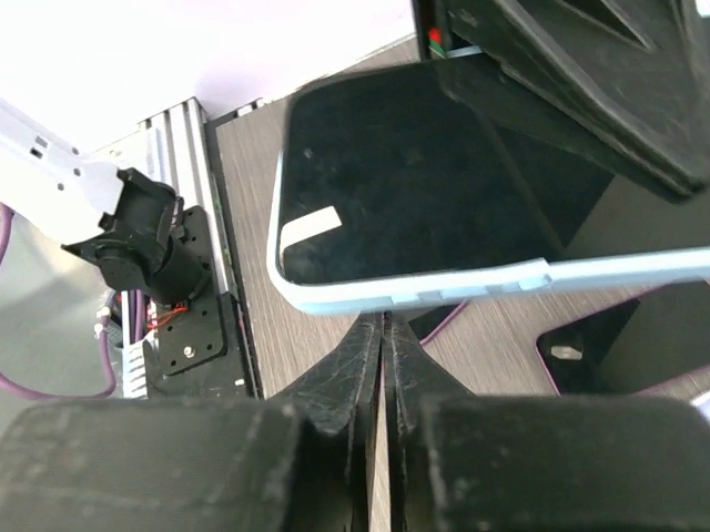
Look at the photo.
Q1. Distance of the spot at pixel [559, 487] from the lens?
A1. I'd say 3.0 centimetres.

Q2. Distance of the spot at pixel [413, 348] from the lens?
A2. I'd say 10.9 centimetres.

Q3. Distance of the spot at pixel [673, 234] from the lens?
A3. I'd say 10.2 centimetres.

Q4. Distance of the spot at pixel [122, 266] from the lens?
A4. I'd say 42.7 centimetres.

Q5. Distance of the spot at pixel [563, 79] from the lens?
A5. I'd say 11.4 centimetres.

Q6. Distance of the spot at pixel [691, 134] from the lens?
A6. I'd say 10.4 centimetres.

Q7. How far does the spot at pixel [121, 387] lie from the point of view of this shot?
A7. Estimated at 50.1 centimetres.

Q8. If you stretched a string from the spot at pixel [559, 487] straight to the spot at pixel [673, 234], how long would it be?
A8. Somewhere around 9.5 centimetres.

